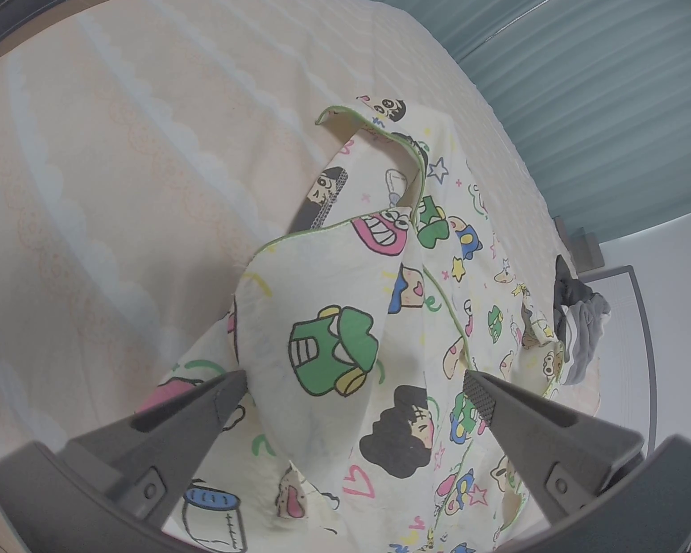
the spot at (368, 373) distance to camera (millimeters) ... 106
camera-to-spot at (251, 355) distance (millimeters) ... 92
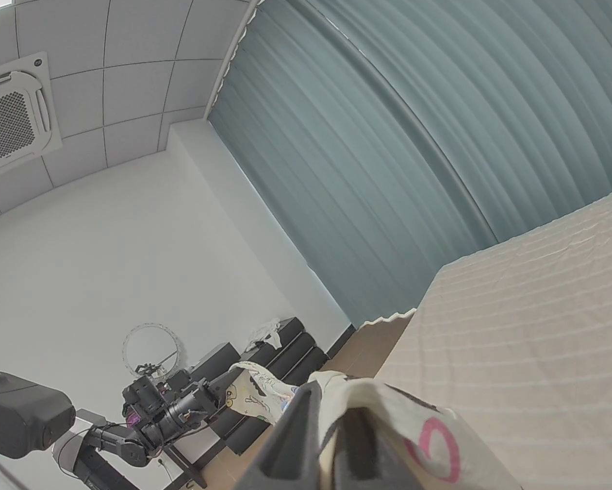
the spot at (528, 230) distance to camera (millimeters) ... 1161
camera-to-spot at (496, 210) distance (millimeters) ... 1255
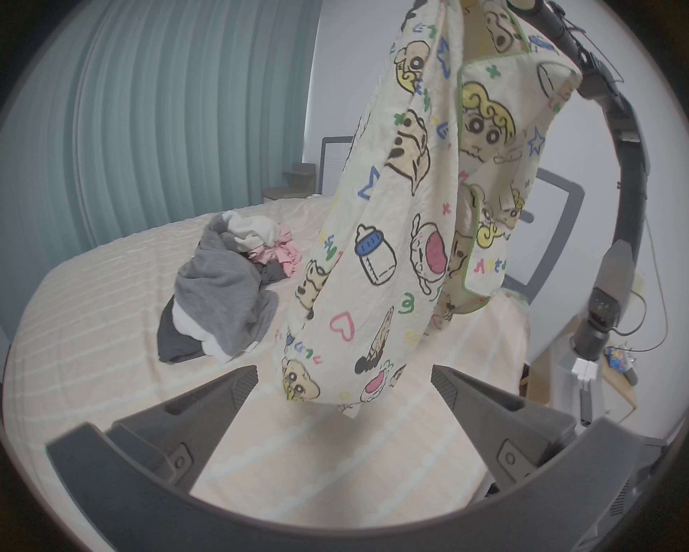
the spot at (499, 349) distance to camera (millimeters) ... 335
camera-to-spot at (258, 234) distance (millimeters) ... 413
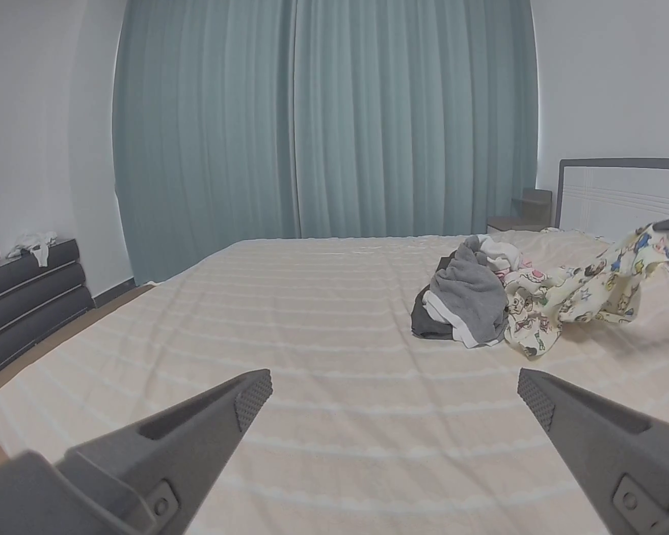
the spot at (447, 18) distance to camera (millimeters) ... 1160
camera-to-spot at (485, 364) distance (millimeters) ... 427
